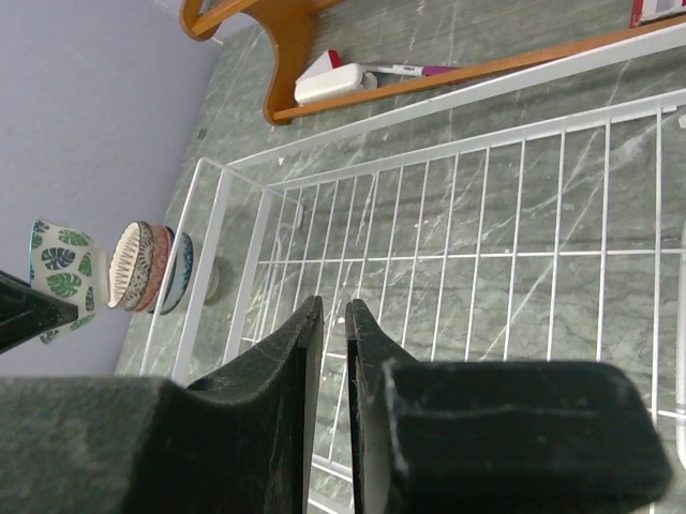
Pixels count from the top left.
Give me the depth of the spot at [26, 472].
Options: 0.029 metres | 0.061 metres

0.029 metres

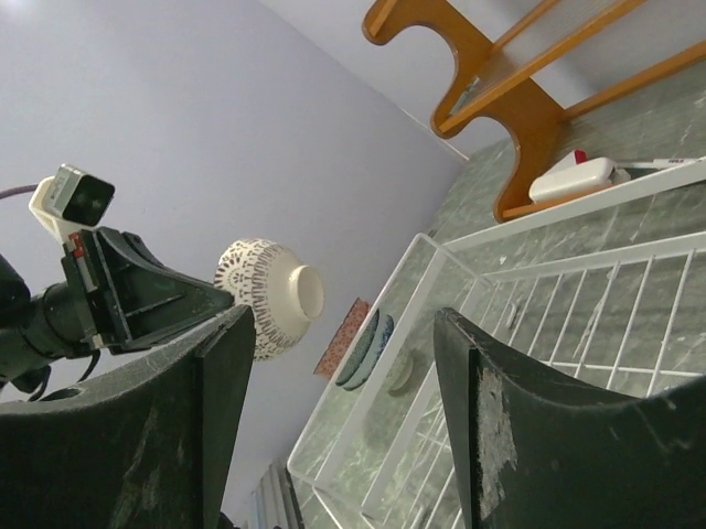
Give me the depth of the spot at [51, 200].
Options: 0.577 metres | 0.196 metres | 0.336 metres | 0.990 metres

0.336 metres

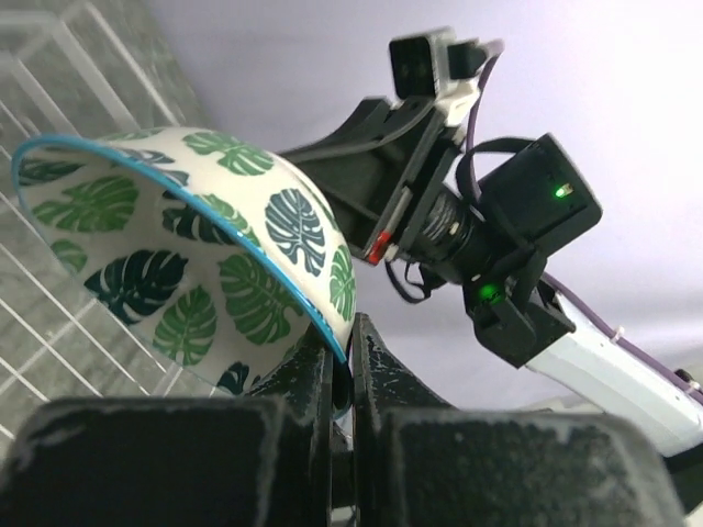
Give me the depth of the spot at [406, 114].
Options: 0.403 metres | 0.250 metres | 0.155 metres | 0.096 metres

0.250 metres

